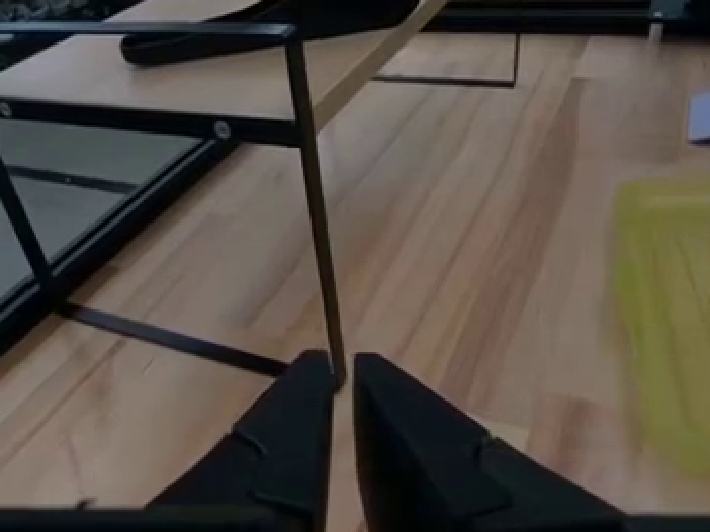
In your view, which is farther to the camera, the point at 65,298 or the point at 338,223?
the point at 338,223

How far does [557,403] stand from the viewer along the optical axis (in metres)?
0.325

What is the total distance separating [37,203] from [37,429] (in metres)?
1.243

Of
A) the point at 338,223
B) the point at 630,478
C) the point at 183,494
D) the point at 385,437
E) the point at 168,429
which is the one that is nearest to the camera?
the point at 183,494

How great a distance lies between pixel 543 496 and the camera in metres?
0.063

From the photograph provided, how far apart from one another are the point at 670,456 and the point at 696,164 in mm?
267

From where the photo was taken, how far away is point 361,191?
0.503 m

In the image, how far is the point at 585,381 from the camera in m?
0.336

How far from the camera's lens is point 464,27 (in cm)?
75.4

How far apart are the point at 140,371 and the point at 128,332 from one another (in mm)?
38

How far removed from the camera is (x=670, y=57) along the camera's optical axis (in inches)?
25.27

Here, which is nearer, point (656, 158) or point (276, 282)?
point (276, 282)

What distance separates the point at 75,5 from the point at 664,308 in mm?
3448

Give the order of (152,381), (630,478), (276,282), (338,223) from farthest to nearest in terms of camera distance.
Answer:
(338,223)
(276,282)
(152,381)
(630,478)

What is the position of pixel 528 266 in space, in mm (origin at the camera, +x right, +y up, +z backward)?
(105, 0, -412)

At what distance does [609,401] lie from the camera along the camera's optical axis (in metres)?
0.325

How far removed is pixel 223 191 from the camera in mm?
519

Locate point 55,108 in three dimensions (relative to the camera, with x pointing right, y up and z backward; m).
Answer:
(-0.142, 0.075, -0.297)

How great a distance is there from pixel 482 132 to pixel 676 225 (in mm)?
183

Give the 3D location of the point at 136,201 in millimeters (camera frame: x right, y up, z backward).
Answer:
(-169, 50, -492)

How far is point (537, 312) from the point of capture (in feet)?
1.241

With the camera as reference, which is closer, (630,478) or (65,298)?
(630,478)

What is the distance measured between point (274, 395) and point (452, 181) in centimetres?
43.1
